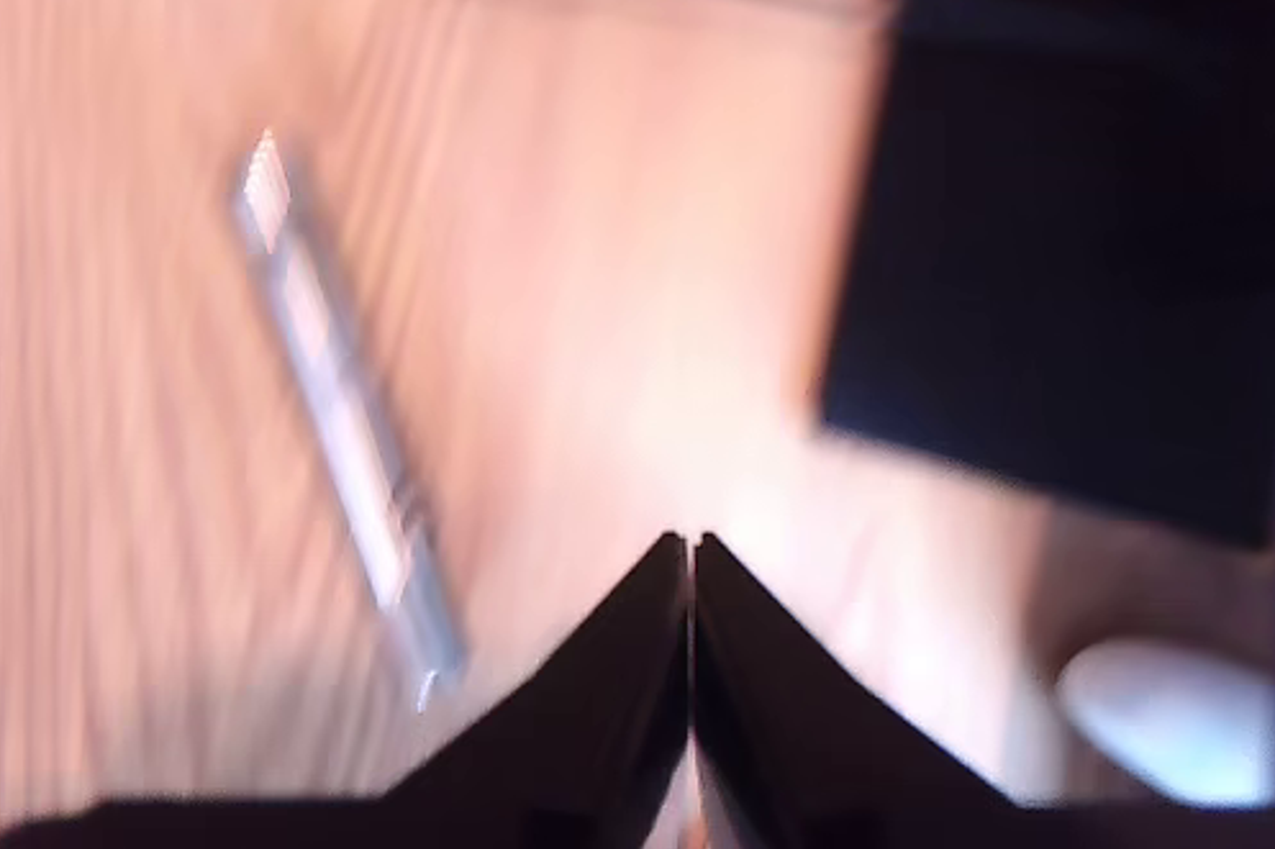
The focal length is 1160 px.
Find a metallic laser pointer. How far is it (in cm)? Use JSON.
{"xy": [386, 514], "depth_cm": 24.3}
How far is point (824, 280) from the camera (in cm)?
29.9
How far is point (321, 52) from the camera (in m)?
0.24
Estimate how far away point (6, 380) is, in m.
0.21
